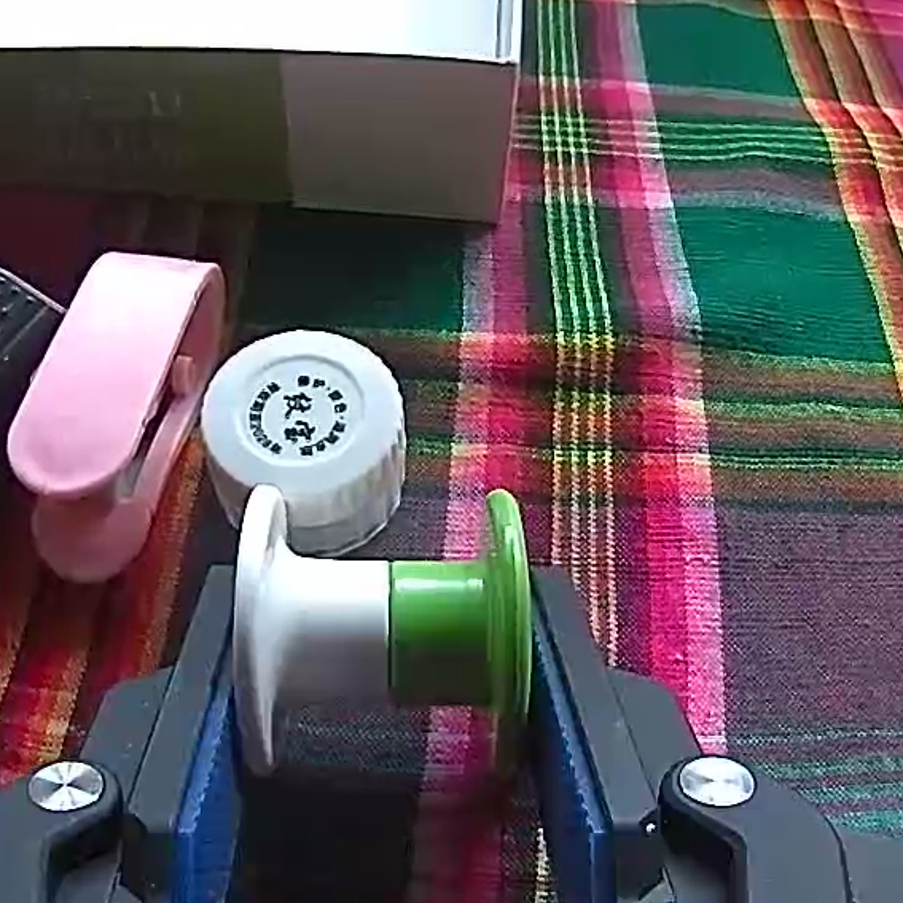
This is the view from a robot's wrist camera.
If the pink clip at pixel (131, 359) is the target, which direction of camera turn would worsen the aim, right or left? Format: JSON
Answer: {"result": "right"}
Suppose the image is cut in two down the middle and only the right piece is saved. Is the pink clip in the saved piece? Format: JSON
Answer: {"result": "no"}
